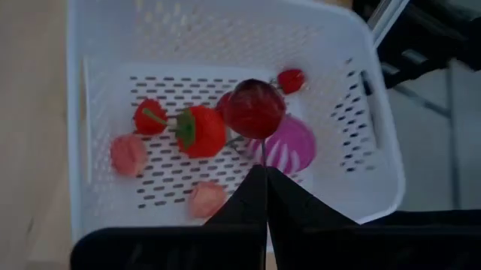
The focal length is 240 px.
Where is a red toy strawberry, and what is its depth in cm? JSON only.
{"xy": [151, 127], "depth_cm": 17.8}
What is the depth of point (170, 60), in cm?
20.3
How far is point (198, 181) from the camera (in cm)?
19.9
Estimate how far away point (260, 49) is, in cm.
20.1
